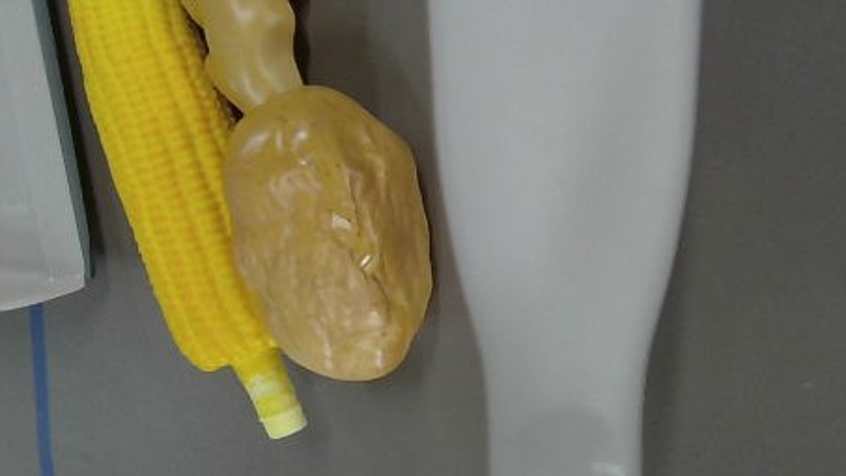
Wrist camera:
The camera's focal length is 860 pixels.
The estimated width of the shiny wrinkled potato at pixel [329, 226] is 6 centimetres.
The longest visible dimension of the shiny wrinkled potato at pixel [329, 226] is 9 centimetres.
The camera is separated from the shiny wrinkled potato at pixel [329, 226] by 25 centimetres.
